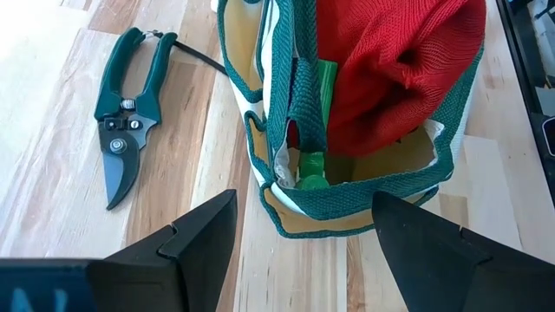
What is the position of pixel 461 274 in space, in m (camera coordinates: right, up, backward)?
(0.041, -0.026, -0.062)

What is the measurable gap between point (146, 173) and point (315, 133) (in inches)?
6.66

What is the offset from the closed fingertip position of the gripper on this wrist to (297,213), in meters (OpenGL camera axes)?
(-0.002, -0.005, -0.012)

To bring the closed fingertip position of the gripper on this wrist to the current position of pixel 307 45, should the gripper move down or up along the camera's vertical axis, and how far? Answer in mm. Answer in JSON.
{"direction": "up", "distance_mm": 67}

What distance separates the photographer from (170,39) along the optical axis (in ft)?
0.86

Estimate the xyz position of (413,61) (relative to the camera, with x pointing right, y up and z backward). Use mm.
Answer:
(59, 43, -123)

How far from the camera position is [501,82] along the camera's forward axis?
1.129 ft

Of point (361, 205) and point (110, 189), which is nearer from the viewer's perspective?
point (361, 205)

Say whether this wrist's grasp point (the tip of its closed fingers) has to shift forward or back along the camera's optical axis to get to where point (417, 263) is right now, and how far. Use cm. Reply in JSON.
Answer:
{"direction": "back", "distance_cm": 3.2}

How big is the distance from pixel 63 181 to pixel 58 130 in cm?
4.6

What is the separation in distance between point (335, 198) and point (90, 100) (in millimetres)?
239

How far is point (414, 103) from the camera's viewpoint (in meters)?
0.13

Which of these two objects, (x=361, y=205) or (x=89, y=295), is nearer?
(x=89, y=295)

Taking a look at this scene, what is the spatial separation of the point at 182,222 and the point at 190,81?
219 mm

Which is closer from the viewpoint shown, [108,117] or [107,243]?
[107,243]

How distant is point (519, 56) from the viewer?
368 mm

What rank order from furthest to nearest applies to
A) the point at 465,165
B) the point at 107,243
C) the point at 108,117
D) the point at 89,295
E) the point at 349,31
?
the point at 465,165, the point at 108,117, the point at 107,243, the point at 349,31, the point at 89,295

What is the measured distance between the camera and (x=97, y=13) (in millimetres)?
275

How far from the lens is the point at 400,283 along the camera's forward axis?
0.09 meters

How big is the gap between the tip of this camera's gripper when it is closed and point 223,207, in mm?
35

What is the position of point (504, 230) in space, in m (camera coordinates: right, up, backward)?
(0.219, -0.071, -0.270)

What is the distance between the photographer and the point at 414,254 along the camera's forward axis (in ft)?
0.26

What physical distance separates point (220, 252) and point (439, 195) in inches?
9.99

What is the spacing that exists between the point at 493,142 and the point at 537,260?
311 mm

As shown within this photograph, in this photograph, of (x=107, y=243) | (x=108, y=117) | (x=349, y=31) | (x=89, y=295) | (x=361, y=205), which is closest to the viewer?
(x=89, y=295)

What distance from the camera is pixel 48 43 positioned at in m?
0.25

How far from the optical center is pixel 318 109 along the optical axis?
115 mm
